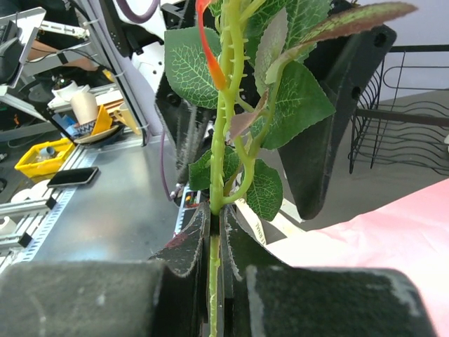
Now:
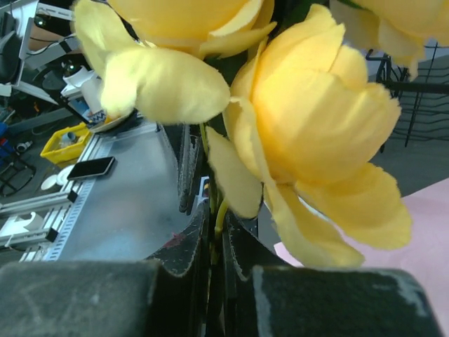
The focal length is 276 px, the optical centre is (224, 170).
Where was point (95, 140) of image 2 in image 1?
[79, 151]
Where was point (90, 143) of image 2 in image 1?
[74, 154]
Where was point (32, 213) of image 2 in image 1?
[6, 217]
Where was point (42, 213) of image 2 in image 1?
[16, 218]
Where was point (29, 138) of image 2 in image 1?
[3, 150]
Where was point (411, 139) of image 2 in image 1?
[376, 162]
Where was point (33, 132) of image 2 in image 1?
[9, 144]
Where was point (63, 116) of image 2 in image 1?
[44, 131]
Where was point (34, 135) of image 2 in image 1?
[10, 147]
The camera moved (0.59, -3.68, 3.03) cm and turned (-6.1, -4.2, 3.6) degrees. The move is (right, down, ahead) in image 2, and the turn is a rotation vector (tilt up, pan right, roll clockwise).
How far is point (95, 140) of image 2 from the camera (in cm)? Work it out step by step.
Match in image 1: (79, 151)
Lens distortion: small
Corrected for the turn = (79, 151) rotated by (6.1, 4.2, -3.6) degrees = (101, 131)
Disparity in y = 131 - 140 = -9 px, too small to triangulate
Estimated depth ~ 95.5 cm
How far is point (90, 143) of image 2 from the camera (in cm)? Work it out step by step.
Match in image 1: (74, 154)
Lens distortion: small
Corrected for the turn = (74, 154) rotated by (6.1, 4.2, -3.6) degrees = (96, 134)
Disparity in y = 134 - 143 = -9 px, too small to triangulate
Estimated depth ~ 95.0 cm
